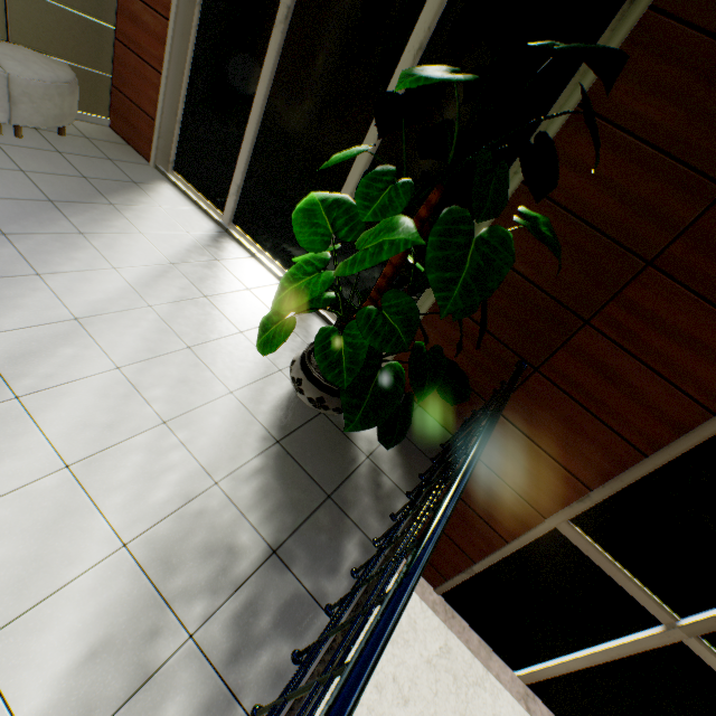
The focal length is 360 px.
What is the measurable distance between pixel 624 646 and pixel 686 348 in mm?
2848

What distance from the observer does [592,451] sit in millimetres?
2814

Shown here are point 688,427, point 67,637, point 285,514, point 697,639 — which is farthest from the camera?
point 697,639

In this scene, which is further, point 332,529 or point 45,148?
point 45,148

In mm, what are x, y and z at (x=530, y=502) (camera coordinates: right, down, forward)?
(1549, 1299, 3209)

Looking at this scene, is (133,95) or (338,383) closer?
(338,383)

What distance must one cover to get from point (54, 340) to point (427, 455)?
278 centimetres

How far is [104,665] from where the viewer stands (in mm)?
1357

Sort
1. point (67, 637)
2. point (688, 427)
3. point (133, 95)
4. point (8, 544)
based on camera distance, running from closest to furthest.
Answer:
point (67, 637) → point (8, 544) → point (688, 427) → point (133, 95)

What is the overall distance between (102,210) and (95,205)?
0.31ft

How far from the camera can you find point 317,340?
1.99m

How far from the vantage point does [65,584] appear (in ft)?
4.81

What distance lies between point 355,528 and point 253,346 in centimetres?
165

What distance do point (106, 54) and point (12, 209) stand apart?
9.51ft

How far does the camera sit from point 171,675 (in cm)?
142

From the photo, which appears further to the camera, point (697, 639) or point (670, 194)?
point (697, 639)

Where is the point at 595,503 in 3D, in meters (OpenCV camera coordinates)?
(2.05, 1.26, 3.09)

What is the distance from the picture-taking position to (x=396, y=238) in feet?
4.96

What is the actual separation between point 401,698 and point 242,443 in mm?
2909

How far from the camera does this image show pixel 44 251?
2705mm

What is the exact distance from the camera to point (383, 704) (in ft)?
10.3

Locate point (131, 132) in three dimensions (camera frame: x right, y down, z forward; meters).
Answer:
(-2.93, -2.91, 4.63)

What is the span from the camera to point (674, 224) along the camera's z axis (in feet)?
7.20
